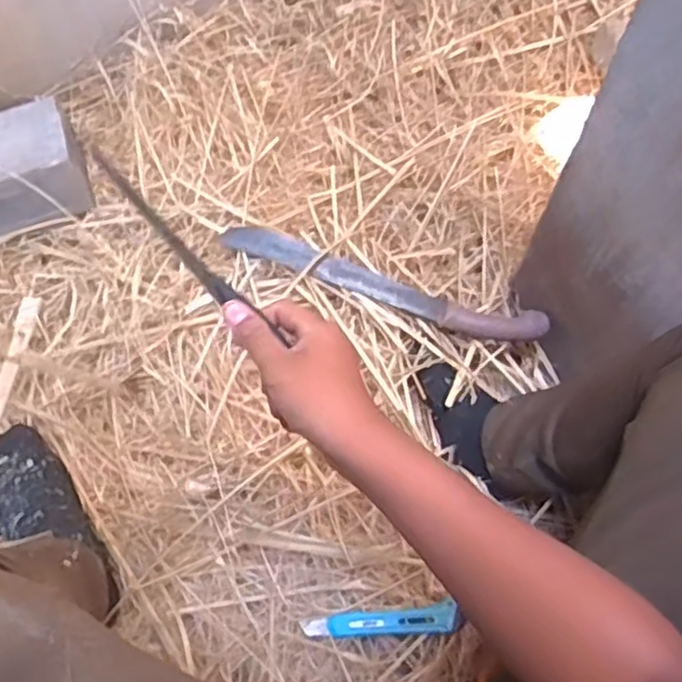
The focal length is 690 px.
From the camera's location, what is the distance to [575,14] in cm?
115.4

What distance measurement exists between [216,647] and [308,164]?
1.962 feet

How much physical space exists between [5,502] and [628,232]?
27.88 inches

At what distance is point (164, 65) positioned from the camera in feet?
3.05

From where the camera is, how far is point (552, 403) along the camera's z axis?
27.40 inches

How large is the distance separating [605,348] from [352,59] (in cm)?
53.5

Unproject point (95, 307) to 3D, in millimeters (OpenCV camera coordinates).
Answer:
(-308, -42, 868)

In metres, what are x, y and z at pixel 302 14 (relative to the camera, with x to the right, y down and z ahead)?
(-0.056, -0.475, 1.010)

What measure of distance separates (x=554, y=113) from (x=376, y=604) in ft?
2.45

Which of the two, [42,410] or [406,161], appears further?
[406,161]

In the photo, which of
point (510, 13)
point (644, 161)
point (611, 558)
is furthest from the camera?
point (510, 13)

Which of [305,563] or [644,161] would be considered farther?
[305,563]

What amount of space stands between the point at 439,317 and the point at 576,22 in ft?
2.12

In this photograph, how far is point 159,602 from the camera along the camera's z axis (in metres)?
0.75

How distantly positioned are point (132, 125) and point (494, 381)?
587 mm

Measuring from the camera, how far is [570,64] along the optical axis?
108.8 cm

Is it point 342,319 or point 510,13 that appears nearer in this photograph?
point 342,319

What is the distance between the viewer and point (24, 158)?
0.85 metres

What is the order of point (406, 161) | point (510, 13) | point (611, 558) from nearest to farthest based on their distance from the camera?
point (611, 558) → point (406, 161) → point (510, 13)

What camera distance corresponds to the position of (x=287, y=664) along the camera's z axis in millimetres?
723

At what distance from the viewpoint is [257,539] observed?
2.402ft

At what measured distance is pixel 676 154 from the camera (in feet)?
1.84

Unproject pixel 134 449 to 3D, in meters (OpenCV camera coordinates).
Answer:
(-0.250, 0.131, 0.838)
